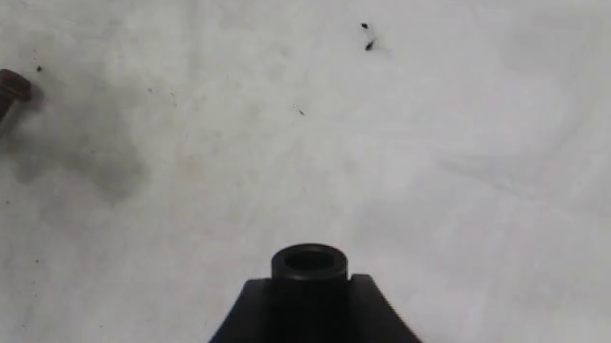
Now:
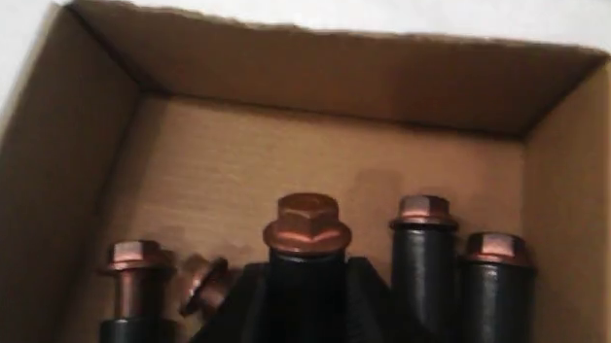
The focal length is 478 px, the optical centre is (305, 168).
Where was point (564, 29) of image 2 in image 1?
out of view
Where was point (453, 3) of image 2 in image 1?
out of view
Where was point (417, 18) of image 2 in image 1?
out of view
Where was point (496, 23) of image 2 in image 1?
out of view
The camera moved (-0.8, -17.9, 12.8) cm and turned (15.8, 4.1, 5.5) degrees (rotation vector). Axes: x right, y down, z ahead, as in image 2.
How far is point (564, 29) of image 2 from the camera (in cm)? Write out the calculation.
Same point in image 1: out of view, so can't triangulate
Depth by eye: about 15.8 cm
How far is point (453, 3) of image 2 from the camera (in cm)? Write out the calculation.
Same point in image 1: out of view, so can't triangulate
Depth by eye: about 16.2 cm
